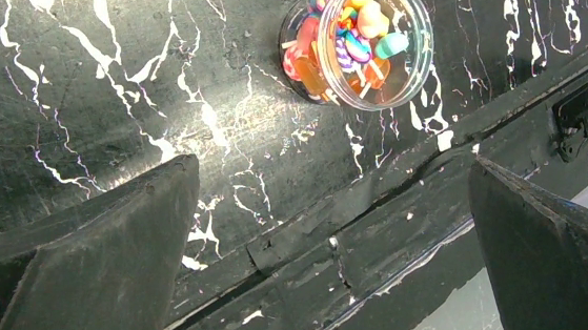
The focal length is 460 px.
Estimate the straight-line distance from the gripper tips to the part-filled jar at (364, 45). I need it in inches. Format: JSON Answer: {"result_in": 6.5}
